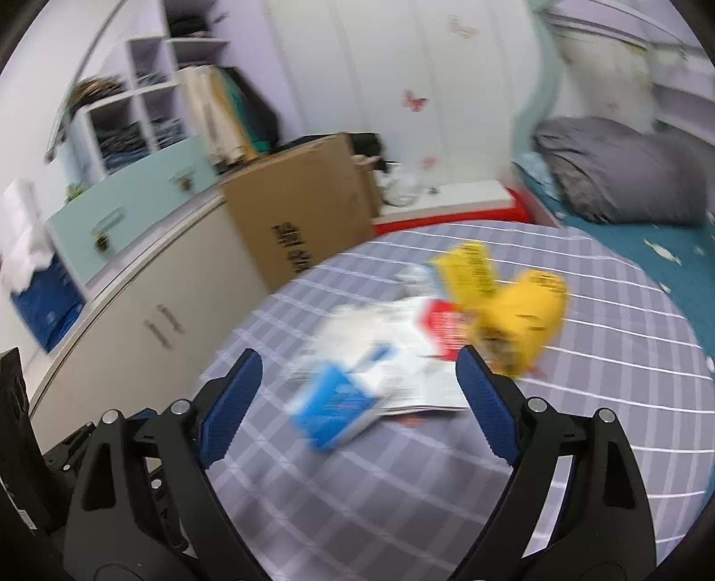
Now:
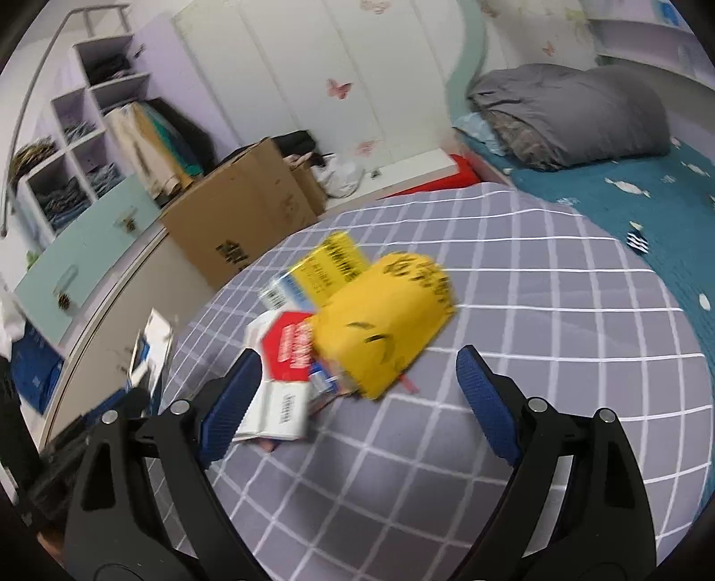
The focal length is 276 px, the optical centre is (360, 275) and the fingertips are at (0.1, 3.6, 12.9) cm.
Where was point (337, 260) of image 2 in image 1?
[470, 264]
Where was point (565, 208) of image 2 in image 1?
[629, 261]
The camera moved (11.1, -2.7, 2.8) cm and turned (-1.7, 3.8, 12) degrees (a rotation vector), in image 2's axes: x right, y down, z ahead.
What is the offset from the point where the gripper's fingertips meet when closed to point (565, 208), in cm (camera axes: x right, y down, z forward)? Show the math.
Same point in image 1: (629, 261)
Lens distortion: too large to triangulate
Depth ≈ 20.9 cm
Right of the camera ≈ 20.0 cm
Down from the camera ≈ -6.6 cm
From the fingertips = (right, down, depth) − fingertips = (20.0, -6.6, 20.9) − (0.1, 3.6, 12.9) = (19.9, -10.2, 8.0) cm
Is that point where the fingertips would close? no
